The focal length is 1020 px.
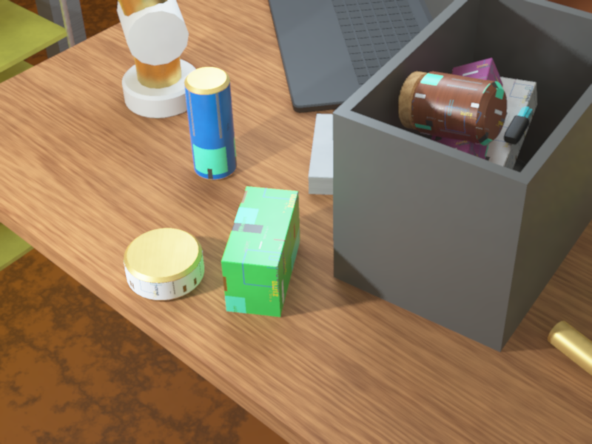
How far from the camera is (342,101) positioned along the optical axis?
1.35 metres

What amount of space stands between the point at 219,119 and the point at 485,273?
38.1 cm

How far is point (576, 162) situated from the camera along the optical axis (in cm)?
101.5

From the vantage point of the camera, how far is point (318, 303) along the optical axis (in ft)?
3.58

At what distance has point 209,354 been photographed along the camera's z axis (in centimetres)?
104.3

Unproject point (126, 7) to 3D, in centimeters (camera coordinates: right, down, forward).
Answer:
(-20.9, -26.5, 126.3)

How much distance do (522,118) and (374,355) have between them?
0.975 feet

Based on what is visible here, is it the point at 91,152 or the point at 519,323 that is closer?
the point at 519,323

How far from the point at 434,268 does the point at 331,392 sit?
0.16m

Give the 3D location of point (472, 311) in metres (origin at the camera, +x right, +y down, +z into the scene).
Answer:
(0.176, 0.090, 1.023)

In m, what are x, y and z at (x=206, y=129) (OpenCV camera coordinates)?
(-0.104, -0.108, 1.195)

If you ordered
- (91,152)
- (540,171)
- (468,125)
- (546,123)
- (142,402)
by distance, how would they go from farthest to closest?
(142,402), (91,152), (546,123), (468,125), (540,171)

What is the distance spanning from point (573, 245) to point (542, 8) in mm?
264

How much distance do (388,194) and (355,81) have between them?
16.55 inches

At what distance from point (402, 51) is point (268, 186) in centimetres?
27.1

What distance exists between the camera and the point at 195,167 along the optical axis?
1.25 meters

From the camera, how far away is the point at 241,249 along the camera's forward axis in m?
1.05

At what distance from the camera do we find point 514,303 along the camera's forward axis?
1010mm

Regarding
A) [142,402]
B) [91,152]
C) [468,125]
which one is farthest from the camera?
[142,402]

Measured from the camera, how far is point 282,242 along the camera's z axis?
105.6cm

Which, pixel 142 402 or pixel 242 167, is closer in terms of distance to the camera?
pixel 242 167

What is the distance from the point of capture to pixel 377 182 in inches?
39.16

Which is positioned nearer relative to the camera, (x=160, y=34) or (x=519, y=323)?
(x=519, y=323)
